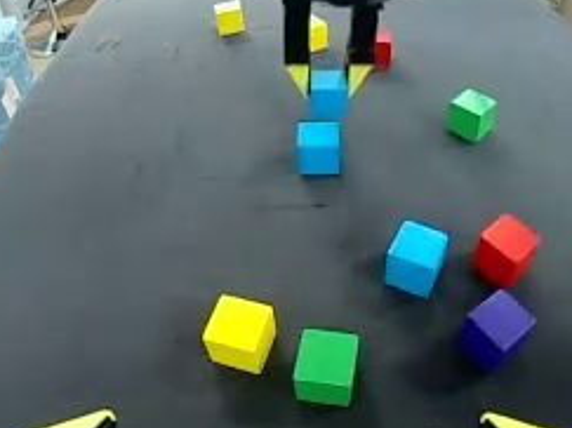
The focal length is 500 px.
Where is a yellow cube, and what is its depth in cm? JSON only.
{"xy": [238, 335], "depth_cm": 26.0}
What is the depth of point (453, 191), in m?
0.361
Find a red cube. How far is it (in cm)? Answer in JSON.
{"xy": [504, 248], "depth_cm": 28.6}
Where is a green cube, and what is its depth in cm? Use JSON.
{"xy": [328, 353], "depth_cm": 25.0}
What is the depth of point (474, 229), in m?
0.335
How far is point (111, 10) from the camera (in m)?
0.659
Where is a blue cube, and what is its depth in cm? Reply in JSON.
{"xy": [417, 255], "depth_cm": 28.7}
